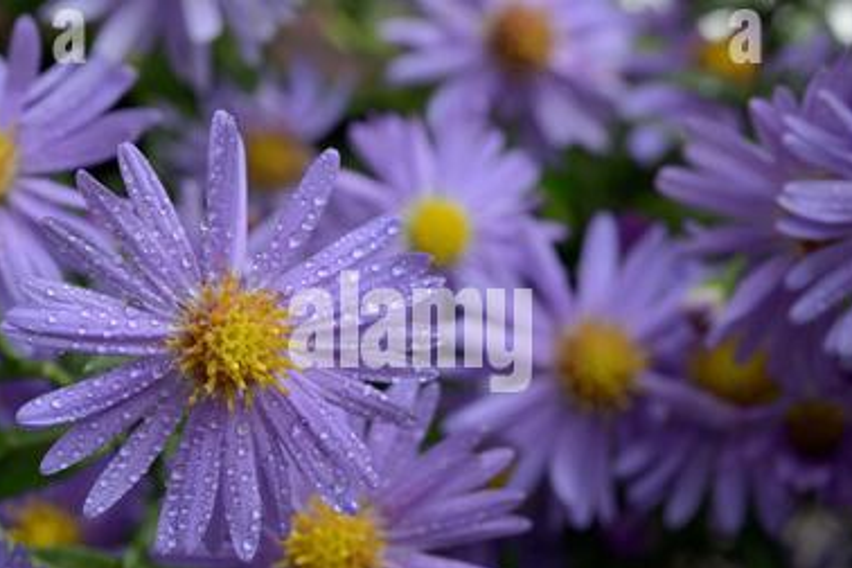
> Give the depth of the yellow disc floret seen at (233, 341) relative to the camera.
20.8 cm.
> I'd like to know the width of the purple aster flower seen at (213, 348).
About 3.9 cm across.
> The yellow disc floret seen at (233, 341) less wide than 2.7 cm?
yes
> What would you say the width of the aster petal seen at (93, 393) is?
Probably around 0.3 cm.
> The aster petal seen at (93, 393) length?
That's around 1.4 cm.
